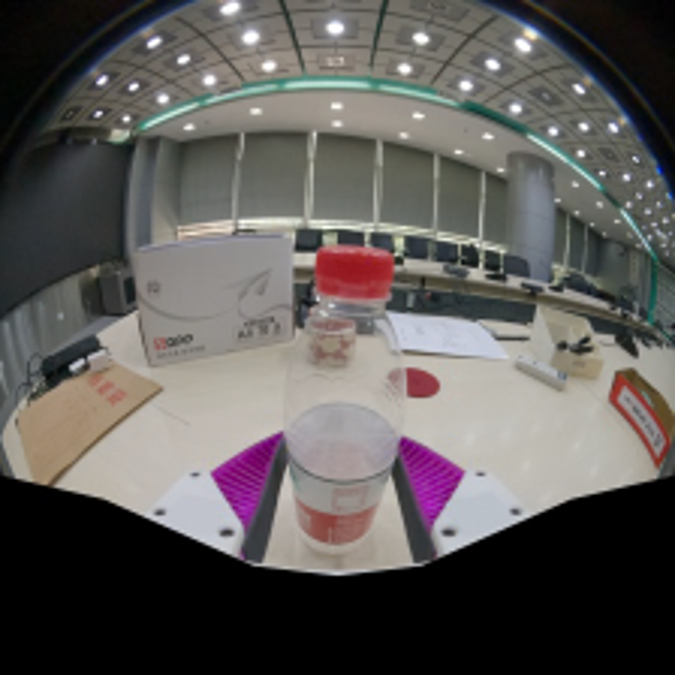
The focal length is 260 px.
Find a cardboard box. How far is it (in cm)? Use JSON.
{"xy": [200, 299], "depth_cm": 41.4}
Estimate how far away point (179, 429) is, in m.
0.280
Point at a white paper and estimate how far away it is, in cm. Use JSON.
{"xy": [414, 332], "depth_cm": 60.7}
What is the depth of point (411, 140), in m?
3.828
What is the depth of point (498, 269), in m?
5.262
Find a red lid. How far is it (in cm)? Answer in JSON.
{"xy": [357, 272], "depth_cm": 8.9}
